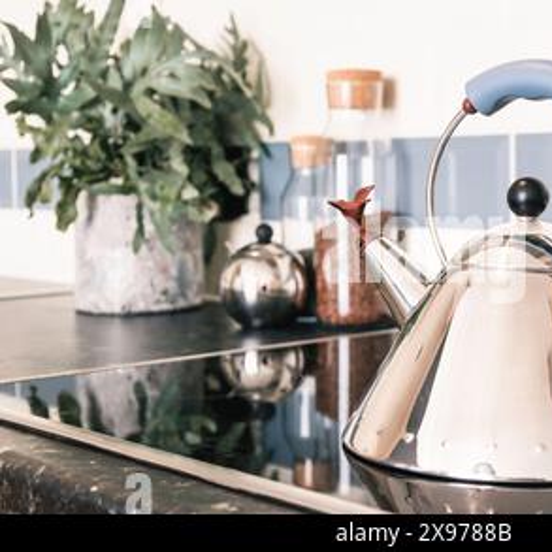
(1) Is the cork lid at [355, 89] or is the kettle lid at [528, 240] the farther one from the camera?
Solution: cork lid
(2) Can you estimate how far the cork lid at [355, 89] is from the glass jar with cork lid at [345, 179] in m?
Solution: 0.09
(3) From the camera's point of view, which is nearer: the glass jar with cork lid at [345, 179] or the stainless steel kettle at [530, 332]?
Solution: stainless steel kettle
